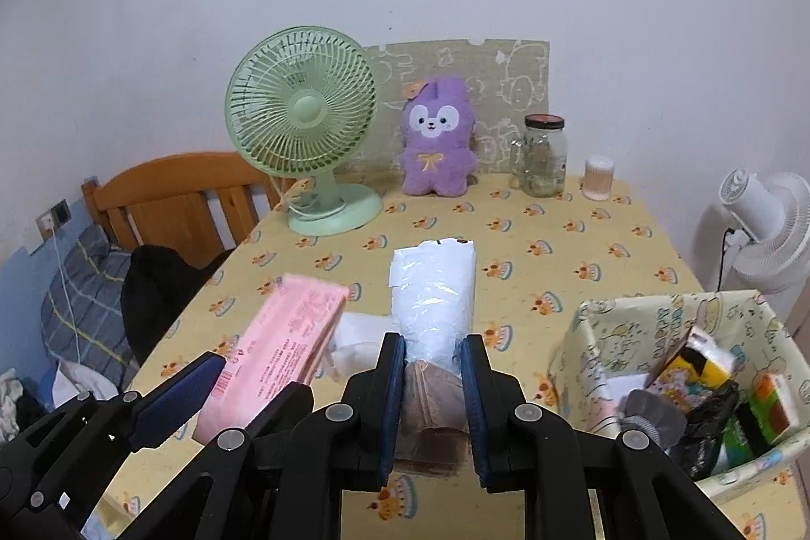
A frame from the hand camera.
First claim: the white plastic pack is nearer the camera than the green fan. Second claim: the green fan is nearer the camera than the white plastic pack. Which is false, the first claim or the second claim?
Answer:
the second claim
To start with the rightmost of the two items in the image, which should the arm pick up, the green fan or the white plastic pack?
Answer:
the white plastic pack
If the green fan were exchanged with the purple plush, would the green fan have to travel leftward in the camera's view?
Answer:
no
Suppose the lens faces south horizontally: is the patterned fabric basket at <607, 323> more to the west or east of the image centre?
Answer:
west
